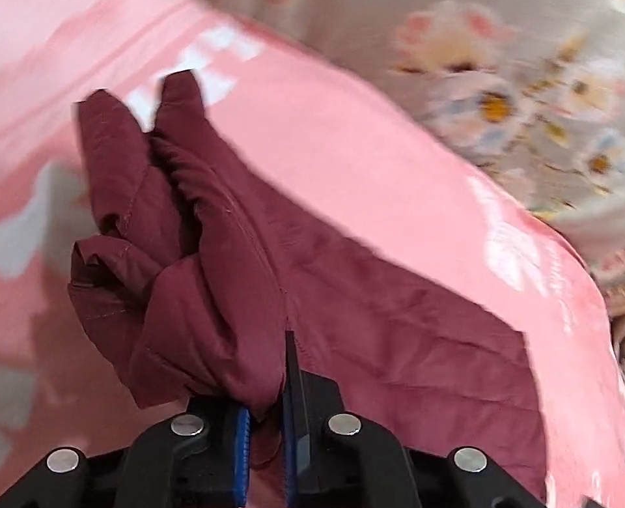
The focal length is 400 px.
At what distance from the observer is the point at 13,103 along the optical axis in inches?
11.02

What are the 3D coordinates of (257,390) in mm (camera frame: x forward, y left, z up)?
(85, 12, -30)

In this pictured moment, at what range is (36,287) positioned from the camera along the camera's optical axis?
0.22m

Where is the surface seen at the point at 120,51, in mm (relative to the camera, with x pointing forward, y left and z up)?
(398, 223, 243)

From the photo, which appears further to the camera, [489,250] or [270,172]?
[489,250]

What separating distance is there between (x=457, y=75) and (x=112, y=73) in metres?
0.57

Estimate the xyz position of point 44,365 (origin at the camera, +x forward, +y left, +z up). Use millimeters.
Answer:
(198, 160, -69)

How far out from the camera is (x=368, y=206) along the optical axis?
1.707 ft

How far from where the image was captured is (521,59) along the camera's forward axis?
1.927 ft

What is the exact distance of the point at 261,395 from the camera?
8.5 centimetres

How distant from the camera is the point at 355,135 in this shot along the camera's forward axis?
59.5 cm

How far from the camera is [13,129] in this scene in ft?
0.88

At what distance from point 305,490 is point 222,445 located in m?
0.02

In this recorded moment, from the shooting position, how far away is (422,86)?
68.6cm

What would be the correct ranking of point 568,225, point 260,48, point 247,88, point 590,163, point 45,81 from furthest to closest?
point 568,225 > point 590,163 > point 260,48 > point 247,88 > point 45,81

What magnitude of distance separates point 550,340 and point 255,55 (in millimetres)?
698

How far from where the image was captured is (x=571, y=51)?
54.5cm

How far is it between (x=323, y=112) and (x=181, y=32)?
24.2cm

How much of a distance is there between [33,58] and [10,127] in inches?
4.37

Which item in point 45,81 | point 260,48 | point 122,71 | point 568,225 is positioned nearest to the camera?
point 45,81

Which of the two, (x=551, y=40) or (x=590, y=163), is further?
(x=590, y=163)

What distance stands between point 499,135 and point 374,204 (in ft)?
1.36
